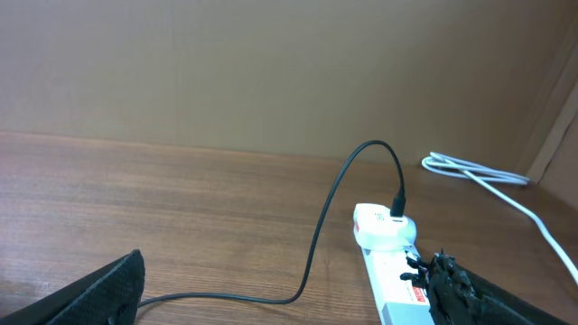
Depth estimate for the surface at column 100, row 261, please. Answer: 0.325 metres
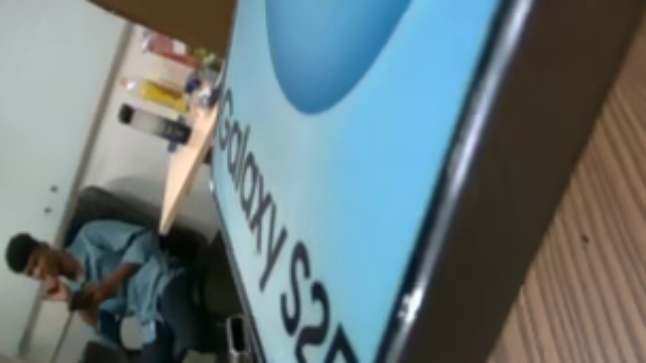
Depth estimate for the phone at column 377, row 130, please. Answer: 0.052 metres
